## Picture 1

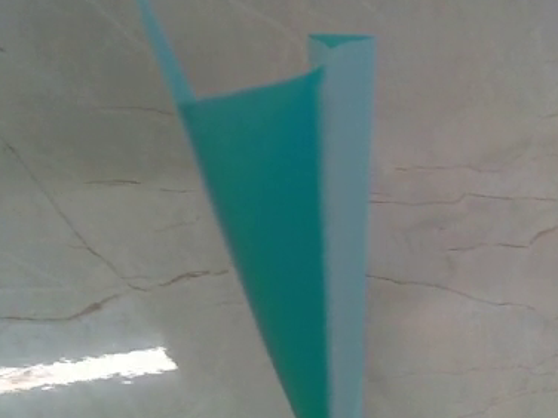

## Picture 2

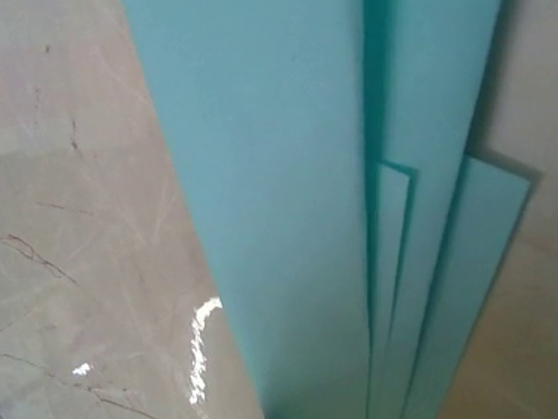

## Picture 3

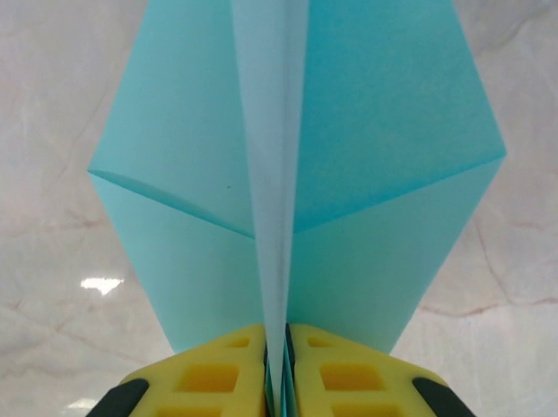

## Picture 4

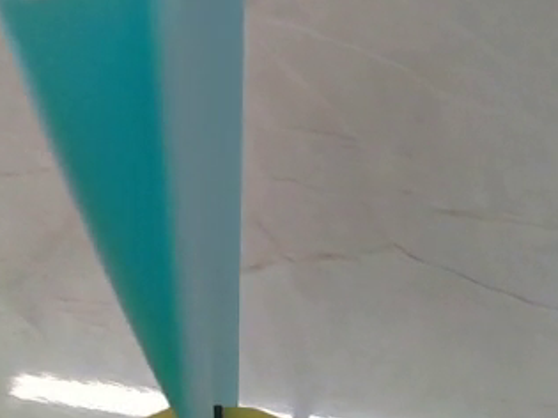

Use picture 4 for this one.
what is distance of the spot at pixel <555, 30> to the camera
8.4 inches
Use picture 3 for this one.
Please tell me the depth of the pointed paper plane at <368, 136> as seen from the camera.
3.3 inches
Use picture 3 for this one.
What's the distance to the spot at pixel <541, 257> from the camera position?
4.4 inches
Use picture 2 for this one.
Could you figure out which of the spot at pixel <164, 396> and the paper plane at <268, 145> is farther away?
The spot at pixel <164, 396>
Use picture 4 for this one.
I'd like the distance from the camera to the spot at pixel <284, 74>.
8.9 inches
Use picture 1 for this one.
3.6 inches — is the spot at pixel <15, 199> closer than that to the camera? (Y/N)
N
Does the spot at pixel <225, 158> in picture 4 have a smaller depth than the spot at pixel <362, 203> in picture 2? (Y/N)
N
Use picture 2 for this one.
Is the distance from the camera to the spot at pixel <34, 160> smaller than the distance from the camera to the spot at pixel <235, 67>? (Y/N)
N
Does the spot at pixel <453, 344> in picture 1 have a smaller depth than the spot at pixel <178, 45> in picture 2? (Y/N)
N
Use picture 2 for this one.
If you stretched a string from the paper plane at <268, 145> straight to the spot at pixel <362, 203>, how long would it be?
0.6 inches
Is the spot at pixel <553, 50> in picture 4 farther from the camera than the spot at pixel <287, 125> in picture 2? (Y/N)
Y
